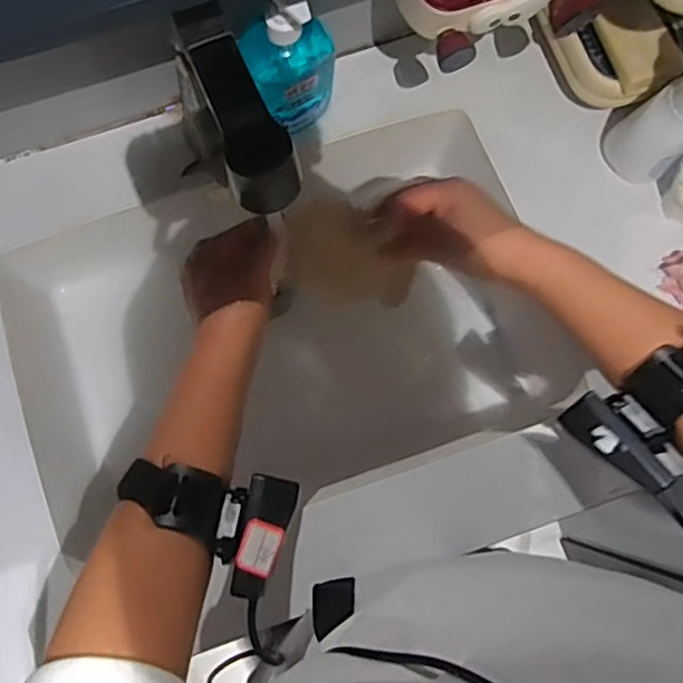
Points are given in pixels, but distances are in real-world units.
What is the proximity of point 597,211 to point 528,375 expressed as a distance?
7.30 inches

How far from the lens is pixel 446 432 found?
0.719 metres

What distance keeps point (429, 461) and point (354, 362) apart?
0.155m

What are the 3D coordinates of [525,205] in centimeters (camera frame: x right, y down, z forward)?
(18.3, -14.0, 67.0)

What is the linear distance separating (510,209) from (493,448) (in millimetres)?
239

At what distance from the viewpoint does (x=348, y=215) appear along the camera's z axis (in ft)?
1.769

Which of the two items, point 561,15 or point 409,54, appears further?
point 409,54

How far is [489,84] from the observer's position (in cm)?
67.2

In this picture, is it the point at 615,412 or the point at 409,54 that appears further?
the point at 409,54

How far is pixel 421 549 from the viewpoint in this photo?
601mm

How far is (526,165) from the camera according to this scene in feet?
2.195

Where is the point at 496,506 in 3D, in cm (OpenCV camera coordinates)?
(13.6, 14.6, 60.9)

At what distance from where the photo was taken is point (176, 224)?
0.693 metres

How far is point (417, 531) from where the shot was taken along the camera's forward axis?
0.605m

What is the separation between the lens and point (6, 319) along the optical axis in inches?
24.30

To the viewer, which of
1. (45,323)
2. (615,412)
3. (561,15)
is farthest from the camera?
(45,323)

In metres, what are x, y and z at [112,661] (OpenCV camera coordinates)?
(-0.114, 0.156, 0.322)

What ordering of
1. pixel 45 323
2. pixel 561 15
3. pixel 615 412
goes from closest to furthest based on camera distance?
pixel 615 412 < pixel 561 15 < pixel 45 323

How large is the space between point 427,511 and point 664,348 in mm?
271

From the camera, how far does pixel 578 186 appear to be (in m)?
0.676

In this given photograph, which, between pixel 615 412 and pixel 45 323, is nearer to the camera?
pixel 615 412

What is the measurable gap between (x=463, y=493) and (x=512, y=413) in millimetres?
144

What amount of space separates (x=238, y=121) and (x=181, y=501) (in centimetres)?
23.0
